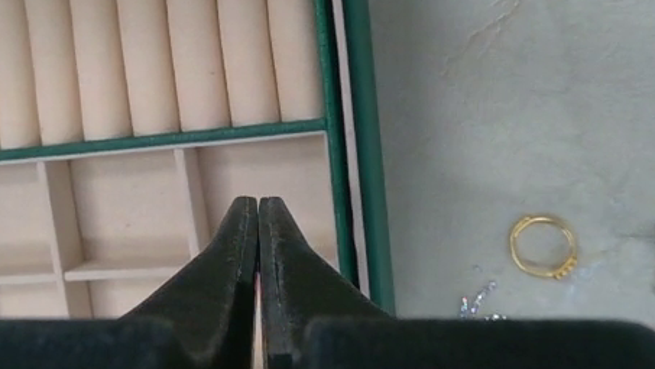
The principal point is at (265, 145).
Please state where the jewelry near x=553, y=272 is relative to the camera as three numbers (x, y, z) in centimetres, using axes x right, y down, z forward. -> [10.4, 4.6, 22.5]
